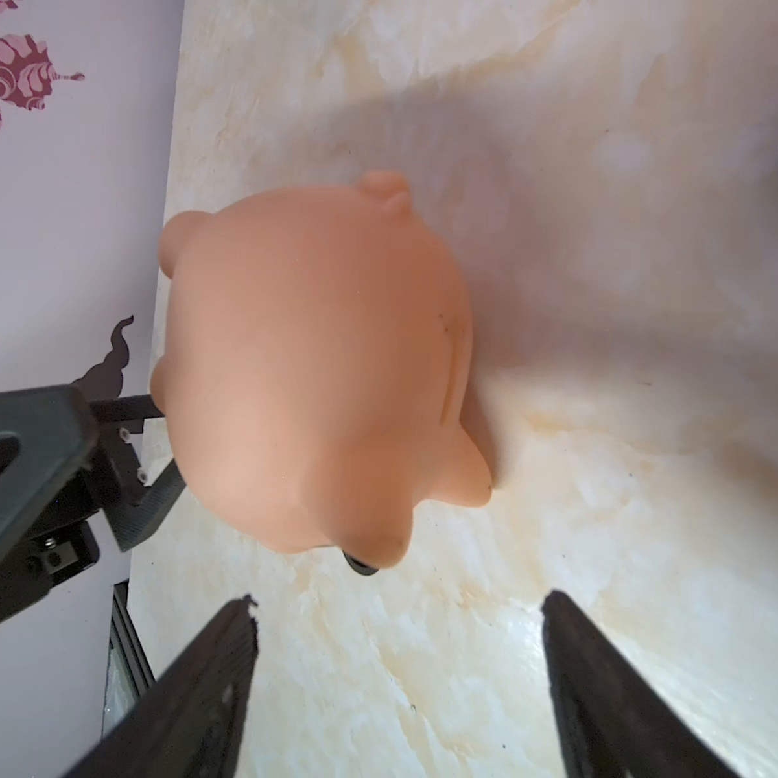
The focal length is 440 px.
Depth aside, aligning with the peach piggy bank near (310, 377) needs a move of 2.4 cm to the left and 3.6 cm up.
The camera is separated from the peach piggy bank near (310, 377) by 11.6 cm.
